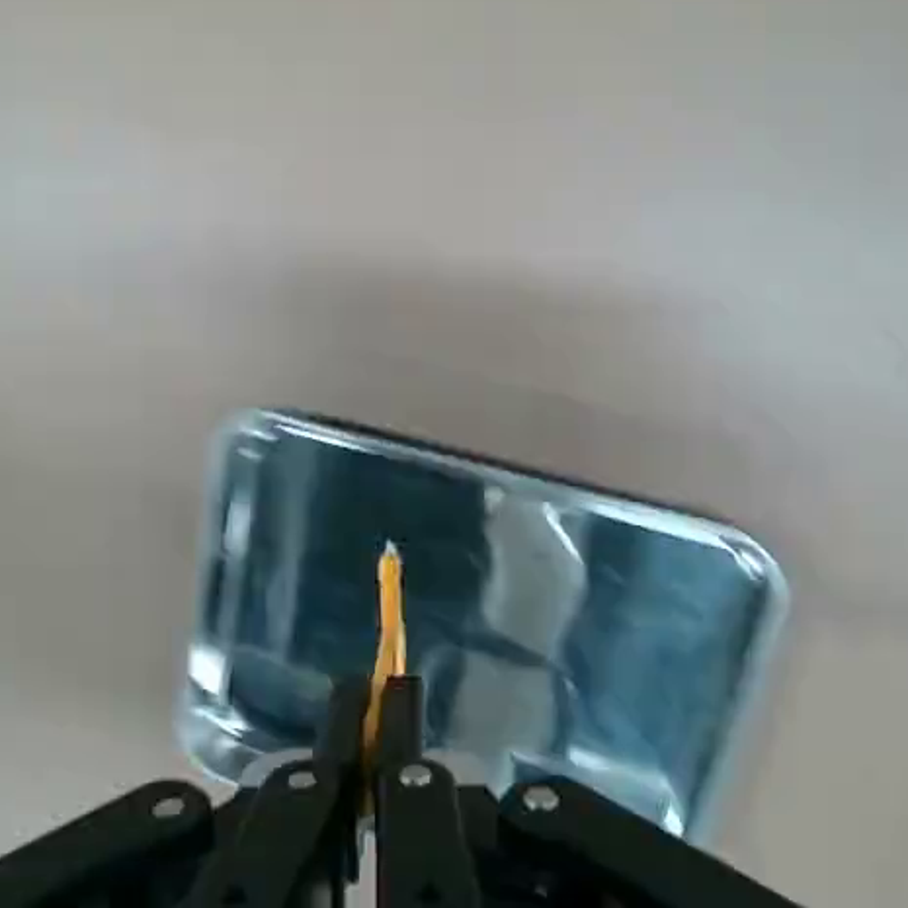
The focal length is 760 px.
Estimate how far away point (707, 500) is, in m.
0.34
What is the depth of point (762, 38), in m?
0.30
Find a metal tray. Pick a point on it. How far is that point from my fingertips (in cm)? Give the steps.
Where the fingertips would meet: pixel (382, 707), depth ≈ 15.6 cm
Metal tray: pixel (592, 629), depth ≈ 35.7 cm
Ahead = object depth - fingertip depth = 35.7 - 15.6 = 20.1 cm
Right of the fingertips ≈ 8.8 cm
Down from the fingertips ≈ 3.4 cm
Distance = √(ahead² + right² + down²) = √(20.1² + 8.8² + 3.4²) = 22.2 cm
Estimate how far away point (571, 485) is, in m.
0.35
